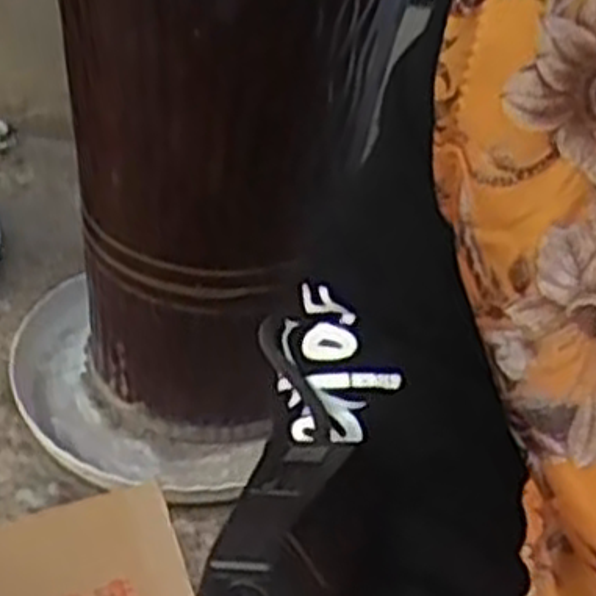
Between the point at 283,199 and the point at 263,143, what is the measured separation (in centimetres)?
5.9

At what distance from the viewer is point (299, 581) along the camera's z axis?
247 mm

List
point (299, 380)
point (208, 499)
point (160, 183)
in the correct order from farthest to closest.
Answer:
1. point (208, 499)
2. point (160, 183)
3. point (299, 380)

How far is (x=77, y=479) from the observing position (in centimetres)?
95.1

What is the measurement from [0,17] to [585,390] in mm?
1141

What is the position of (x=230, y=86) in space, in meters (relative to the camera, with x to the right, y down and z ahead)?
(-0.047, -0.147, 0.746)

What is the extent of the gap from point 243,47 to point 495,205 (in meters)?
0.501

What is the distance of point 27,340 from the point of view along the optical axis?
3.446ft

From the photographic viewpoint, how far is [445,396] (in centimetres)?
33.7

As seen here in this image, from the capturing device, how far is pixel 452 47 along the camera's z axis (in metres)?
0.247

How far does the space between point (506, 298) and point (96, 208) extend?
2.113 feet

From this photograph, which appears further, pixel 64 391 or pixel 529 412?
pixel 64 391

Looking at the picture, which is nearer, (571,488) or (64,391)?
(571,488)

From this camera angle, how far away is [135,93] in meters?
0.776

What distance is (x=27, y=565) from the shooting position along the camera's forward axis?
0.743 meters

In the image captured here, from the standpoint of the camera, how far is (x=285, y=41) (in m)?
0.729

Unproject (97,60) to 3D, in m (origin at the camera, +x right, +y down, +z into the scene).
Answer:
(-0.149, -0.177, 0.793)

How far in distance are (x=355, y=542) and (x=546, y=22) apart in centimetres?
13.3

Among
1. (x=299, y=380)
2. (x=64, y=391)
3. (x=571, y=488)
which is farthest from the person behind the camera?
(x=64, y=391)

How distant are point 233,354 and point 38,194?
476 mm

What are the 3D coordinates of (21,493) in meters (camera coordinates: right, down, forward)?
(-0.239, 0.169, 0.932)

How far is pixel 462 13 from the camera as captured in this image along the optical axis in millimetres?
245
